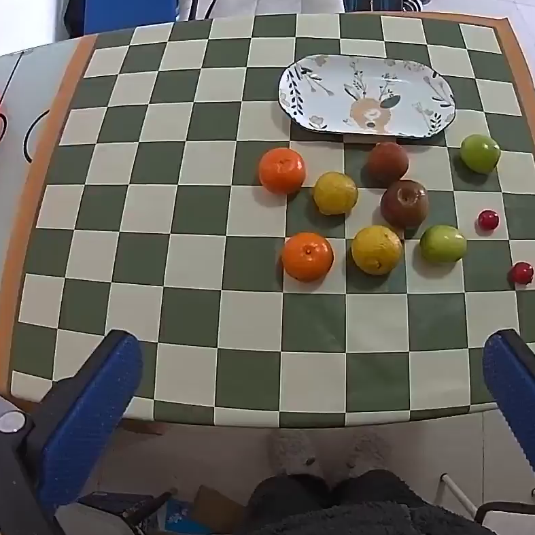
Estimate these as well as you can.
Would placing the oval floral plate at pixel column 332, row 94 require less free space than placing the orange at pixel column 306, row 257?
(a) no
(b) yes
a

Which would leave less of the scene visible when the robot holds it up to its camera, the oval floral plate at pixel column 332, row 94 or the orange at pixel column 306, row 257?
(a) the orange
(b) the oval floral plate
b

